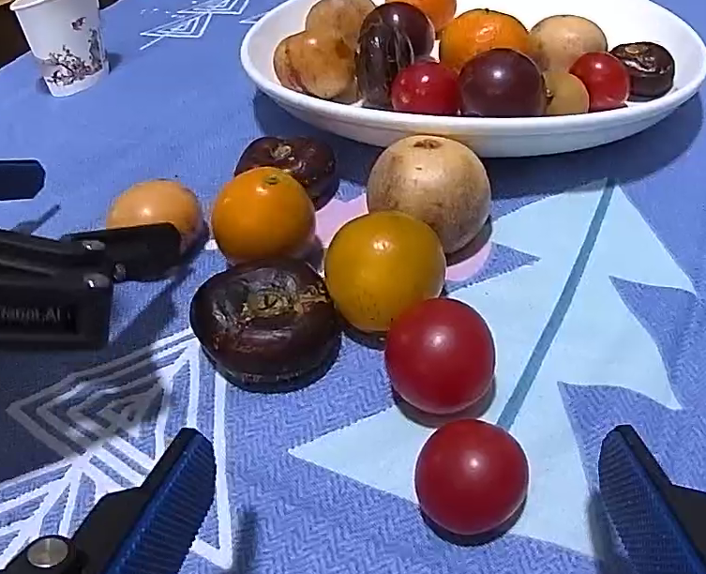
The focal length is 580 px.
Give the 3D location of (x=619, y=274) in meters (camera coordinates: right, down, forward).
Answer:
(0.094, -0.004, 0.190)

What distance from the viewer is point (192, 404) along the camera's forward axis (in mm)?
175

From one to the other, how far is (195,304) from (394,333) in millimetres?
67

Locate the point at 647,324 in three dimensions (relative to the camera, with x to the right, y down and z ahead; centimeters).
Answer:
(9.6, 1.3, 17.2)

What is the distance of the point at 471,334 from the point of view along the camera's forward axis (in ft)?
0.492

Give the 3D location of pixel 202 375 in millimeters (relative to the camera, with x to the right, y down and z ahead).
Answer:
(-50, 29, 185)

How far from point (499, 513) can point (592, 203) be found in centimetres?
14.5

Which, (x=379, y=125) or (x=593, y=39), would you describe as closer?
(x=379, y=125)

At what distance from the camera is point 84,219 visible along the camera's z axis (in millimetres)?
262

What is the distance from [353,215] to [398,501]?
0.404ft

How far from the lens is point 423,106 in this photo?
237mm

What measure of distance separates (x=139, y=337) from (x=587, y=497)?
0.158 metres

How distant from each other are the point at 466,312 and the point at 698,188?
0.145m

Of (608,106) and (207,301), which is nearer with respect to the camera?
(207,301)

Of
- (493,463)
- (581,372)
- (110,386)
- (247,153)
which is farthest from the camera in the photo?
(247,153)

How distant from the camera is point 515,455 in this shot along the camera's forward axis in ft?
0.416

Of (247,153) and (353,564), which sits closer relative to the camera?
(353,564)

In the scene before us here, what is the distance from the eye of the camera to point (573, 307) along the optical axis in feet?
0.599

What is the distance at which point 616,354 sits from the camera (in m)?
0.166

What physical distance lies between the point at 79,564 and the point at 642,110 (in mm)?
231

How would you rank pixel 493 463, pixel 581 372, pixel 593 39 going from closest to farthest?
pixel 493 463, pixel 581 372, pixel 593 39

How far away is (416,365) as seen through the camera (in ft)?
0.490

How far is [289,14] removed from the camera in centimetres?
33.9
